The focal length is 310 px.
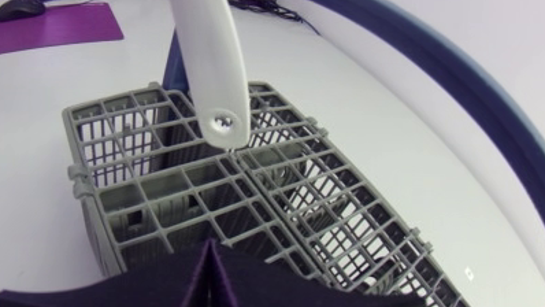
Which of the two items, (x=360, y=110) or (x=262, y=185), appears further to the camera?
(x=360, y=110)

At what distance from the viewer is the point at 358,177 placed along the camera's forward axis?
18.0 centimetres

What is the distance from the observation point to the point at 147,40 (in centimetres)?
50.1

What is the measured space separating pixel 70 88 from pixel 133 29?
242mm

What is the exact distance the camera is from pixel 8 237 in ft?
0.58

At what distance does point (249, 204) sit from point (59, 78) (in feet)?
1.21

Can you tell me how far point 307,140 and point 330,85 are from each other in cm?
42.6

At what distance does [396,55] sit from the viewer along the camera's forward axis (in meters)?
0.68

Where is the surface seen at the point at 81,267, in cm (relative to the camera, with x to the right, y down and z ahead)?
(-14.0, 8.7, 19.0)

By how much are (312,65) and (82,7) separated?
1.757 feet

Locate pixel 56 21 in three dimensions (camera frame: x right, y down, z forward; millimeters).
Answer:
(-416, -277, 473)

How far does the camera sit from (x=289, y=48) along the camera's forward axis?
0.68m

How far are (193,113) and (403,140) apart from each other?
0.45 meters

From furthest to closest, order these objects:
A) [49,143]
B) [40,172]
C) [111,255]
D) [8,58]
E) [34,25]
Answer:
[34,25] → [8,58] → [49,143] → [40,172] → [111,255]

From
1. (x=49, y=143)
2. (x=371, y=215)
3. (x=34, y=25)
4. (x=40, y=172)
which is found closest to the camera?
(x=371, y=215)

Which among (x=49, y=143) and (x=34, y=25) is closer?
(x=49, y=143)

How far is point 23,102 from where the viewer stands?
0.29m

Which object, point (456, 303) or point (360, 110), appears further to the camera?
point (360, 110)

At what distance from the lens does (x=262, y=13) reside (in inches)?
33.72

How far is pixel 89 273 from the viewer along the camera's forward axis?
18.9 cm

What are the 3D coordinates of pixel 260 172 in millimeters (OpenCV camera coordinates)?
(-6, 9, 155)

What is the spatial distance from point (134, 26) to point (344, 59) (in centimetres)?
50.1

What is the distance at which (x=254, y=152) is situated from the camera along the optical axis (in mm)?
167
